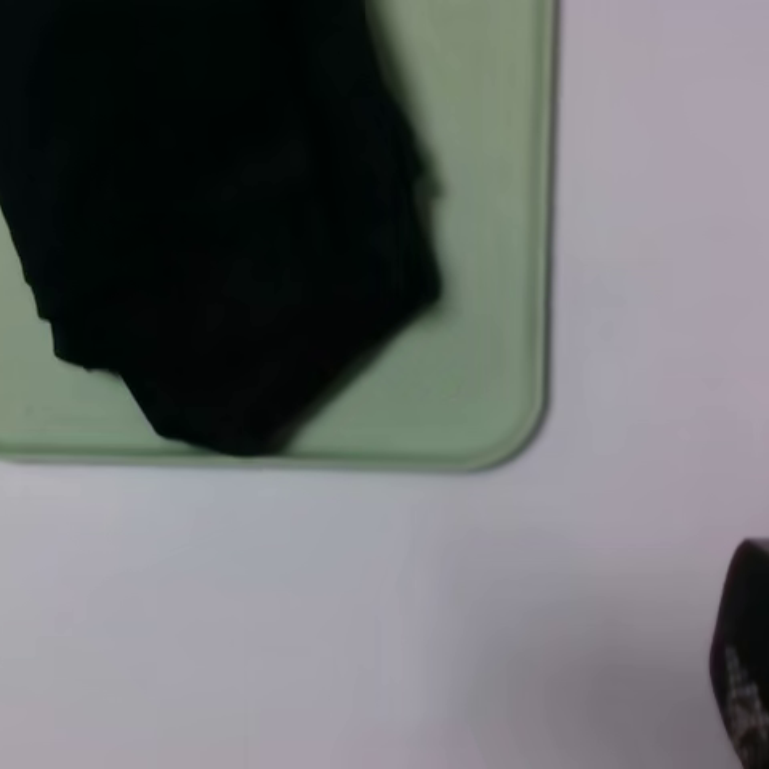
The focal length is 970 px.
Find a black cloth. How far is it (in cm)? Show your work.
Pixel: (204, 161)
Edge pixels: (19, 254), (405, 125)
Size in pixels = √((405 - 19)² + (254 - 125)²) = 407 px
Physical size ≈ 17.1 cm
Distance from the camera = focal length × physical size / size in pixels = 970 × 17.1 / 407 = 40.8 cm
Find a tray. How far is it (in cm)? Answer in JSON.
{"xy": [452, 399], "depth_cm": 41.7}
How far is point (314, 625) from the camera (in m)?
0.426
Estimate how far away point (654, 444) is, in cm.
41.1
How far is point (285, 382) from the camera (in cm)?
40.9
